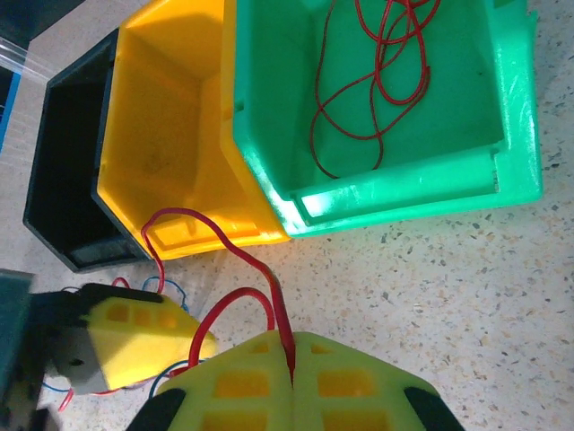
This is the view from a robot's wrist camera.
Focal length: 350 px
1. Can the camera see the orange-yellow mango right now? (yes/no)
no
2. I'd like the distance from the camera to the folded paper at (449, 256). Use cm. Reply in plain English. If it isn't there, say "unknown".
unknown
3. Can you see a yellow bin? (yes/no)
yes
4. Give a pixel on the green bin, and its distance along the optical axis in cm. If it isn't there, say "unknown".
(430, 180), 15.4 cm
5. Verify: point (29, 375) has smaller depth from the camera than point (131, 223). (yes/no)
yes
